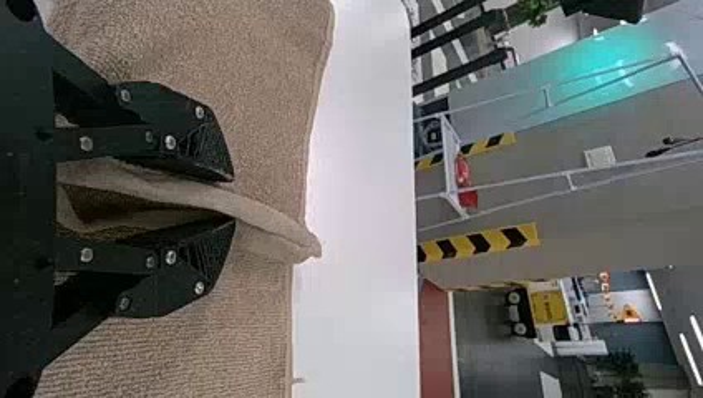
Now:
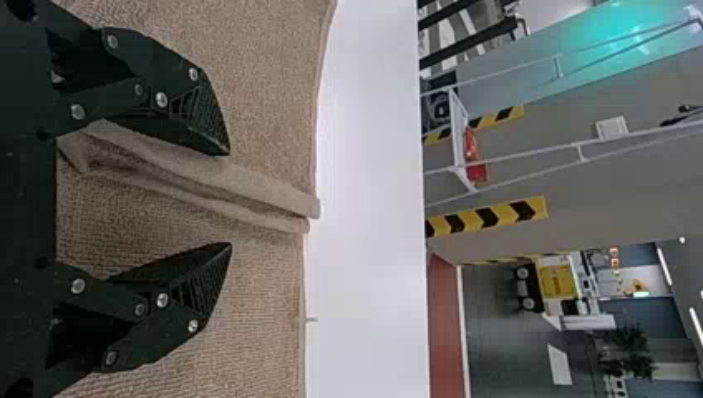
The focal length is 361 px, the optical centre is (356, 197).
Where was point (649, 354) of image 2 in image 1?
[641, 379]
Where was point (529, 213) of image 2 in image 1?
[521, 239]
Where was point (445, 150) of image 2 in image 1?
[437, 176]
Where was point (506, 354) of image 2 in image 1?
[498, 381]
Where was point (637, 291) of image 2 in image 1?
[628, 316]
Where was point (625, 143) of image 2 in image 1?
[614, 173]
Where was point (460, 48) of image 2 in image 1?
[452, 76]
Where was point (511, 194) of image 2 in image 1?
[503, 221]
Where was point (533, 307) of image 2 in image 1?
[524, 333]
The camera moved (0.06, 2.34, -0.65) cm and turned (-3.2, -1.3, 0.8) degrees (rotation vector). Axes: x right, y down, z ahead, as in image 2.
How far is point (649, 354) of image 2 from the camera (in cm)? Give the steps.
Same point in image 1: (641, 379)
Lens distortion: small
Without the rotation = (641, 379) rotated by (3.2, 1.3, -0.8) degrees = (649, 353)
Shift in y = 353 - 354 = -1 px, too small to triangulate
Depth by eye: about 1016.8 cm
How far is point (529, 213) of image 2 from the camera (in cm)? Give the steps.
Same point in image 1: (521, 239)
Lens distortion: small
Without the rotation = (521, 239) rotated by (3.2, 1.3, -0.8) degrees = (531, 217)
Shift in y = 217 - 213 = 4 px, too small to triangulate
Depth by eye: about 189.6 cm
